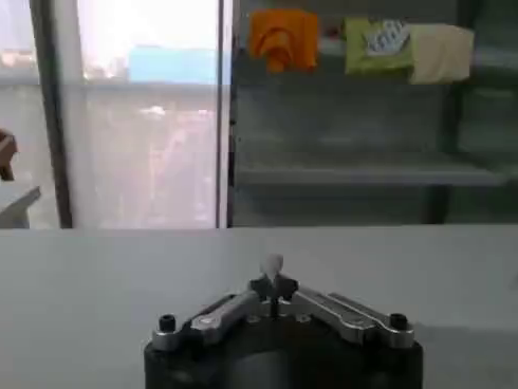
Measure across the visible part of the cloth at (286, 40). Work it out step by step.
Real size ≈ 17.9 cm
Opposite edges: (250, 40), (317, 40)
Apparent size = 317 - 250 = 67 px
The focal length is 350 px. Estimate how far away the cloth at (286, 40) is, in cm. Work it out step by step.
Distance = focal length × real size / apparent size = 350 × 17.9 / 67 = 93.5 cm
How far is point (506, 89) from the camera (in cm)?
115.4
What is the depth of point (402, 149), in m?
1.380
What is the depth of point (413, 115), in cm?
141.3
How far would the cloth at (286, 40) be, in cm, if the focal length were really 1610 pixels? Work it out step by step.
Distance = focal length × real size / apparent size = 1610 × 17.9 / 67 = 430.1 cm
